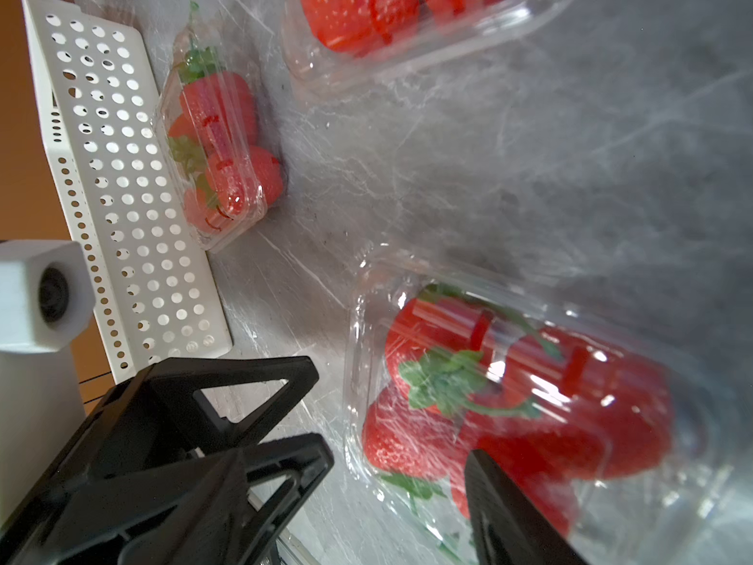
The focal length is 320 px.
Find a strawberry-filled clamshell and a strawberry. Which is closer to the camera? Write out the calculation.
Strawberry-filled clamshell: pixel (219, 147), depth ≈ 17.4 cm
Strawberry: pixel (409, 437), depth ≈ 12.3 cm
Compare the depths: 12.3 < 17.4
Answer: strawberry
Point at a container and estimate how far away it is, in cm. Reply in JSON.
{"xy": [483, 366], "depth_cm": 10.0}
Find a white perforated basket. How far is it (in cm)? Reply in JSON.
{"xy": [158, 304], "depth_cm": 28.4}
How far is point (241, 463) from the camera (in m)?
0.091
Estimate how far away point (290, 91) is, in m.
0.180
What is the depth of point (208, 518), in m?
0.073
